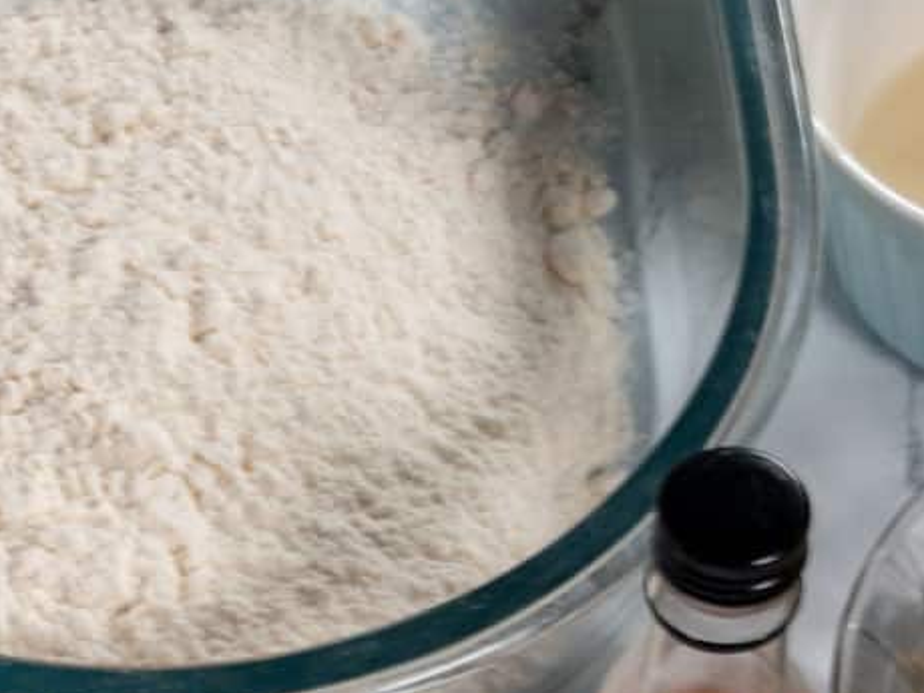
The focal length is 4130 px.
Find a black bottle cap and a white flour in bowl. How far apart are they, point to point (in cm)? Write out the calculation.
Black bottle cap: pixel (732, 527), depth ≈ 60.1 cm
White flour in bowl: pixel (149, 312), depth ≈ 73.3 cm
Gap across the image ≈ 8.9 cm
Depth gap = 73.3 - 60.1 = 13.2 cm
Total distance = √(gap across the image² + depth gap²) = √(8.9² + 13.2²) = 15.9 cm
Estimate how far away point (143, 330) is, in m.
0.731
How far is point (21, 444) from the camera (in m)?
0.720
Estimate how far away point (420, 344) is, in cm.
73.6
